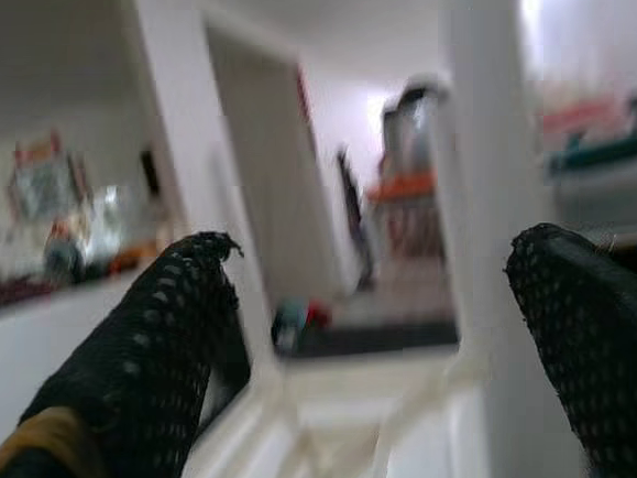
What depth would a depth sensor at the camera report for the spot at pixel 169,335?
approximately 6.9 cm
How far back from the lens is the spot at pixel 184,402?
approximately 6.9 cm
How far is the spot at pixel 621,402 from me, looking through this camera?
approximately 6.1 cm
